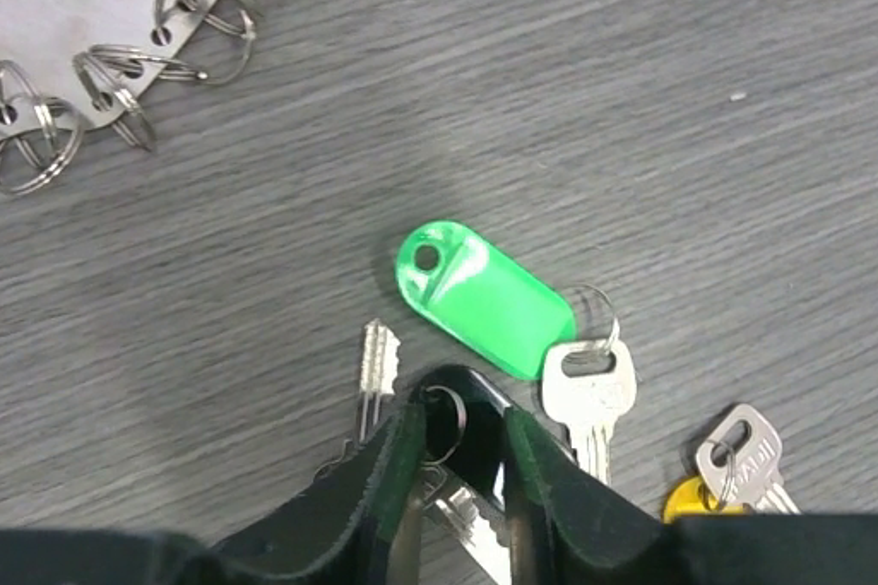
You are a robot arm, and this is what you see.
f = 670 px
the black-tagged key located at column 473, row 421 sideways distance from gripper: 0.1 inches right
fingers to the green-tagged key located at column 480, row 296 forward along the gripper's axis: 0.9 inches
